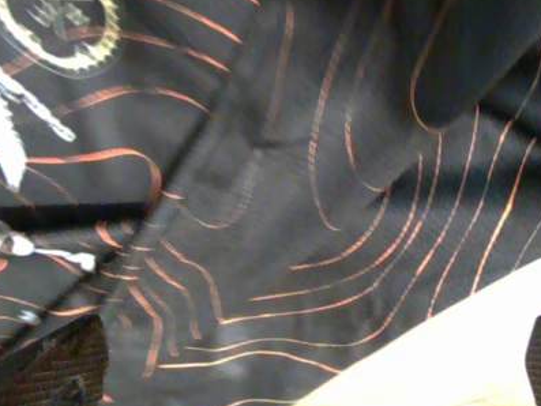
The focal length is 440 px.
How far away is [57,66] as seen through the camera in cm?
14.1

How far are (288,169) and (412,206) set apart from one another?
3.9 centimetres

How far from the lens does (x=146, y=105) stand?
5.52 inches

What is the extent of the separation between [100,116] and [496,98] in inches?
4.66

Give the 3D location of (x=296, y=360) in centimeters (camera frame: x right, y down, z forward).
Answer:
(1.1, 6.1, 17.4)

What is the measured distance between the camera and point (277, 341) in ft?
0.565

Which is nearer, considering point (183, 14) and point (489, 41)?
point (489, 41)

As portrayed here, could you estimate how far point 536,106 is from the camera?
101 millimetres

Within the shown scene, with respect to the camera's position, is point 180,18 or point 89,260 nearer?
point 180,18

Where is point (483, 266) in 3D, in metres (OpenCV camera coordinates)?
(0.065, 0.020, 0.130)

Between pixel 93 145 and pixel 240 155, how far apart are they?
0.172ft

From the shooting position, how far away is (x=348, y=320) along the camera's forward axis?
160mm

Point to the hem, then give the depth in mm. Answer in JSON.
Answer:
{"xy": [483, 293], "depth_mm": 143}

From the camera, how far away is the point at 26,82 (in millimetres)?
148

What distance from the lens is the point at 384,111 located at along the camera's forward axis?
114 mm

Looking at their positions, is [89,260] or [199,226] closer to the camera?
[199,226]

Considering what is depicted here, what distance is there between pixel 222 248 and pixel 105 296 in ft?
0.204

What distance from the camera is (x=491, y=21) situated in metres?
0.095
